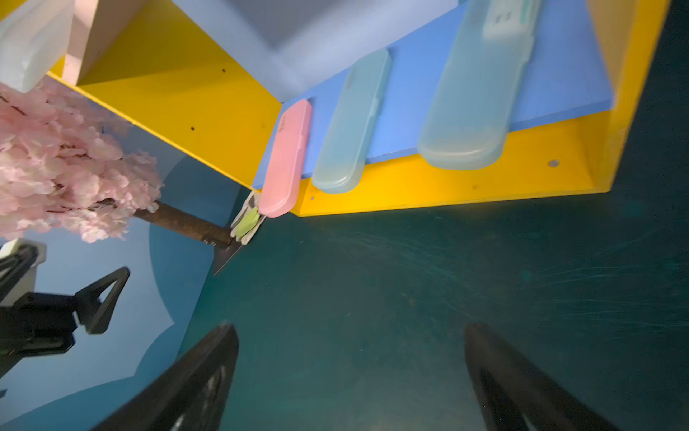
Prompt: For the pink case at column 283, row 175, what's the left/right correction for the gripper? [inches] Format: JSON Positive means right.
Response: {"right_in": -4.1}

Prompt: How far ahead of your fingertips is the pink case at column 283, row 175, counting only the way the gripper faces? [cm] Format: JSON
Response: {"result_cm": 29.9}

